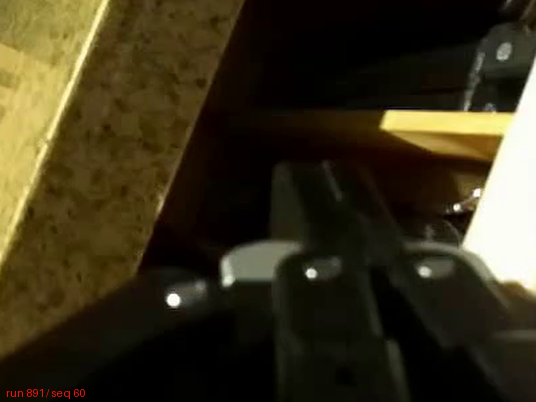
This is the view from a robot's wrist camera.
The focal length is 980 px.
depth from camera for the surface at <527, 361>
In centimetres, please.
10.6

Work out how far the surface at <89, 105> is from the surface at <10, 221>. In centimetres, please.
4.0

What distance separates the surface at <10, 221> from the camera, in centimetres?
27.1

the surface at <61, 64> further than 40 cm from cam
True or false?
False.

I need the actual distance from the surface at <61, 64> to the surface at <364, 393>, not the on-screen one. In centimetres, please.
21.8

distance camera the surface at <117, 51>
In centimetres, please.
27.6

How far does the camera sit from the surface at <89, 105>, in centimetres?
27.4

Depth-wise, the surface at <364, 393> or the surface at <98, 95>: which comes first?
surface at <364, 393>

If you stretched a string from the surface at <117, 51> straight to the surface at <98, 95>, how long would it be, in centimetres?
1.4

